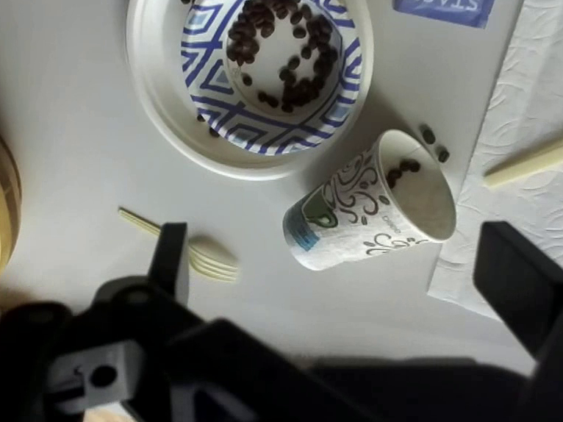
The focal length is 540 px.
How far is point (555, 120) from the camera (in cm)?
37.4
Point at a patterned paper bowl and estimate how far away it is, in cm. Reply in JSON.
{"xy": [270, 131], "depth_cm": 45.5}
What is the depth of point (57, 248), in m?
0.679
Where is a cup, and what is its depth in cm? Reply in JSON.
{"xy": [375, 212], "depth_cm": 37.7}
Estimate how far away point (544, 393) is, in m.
0.078
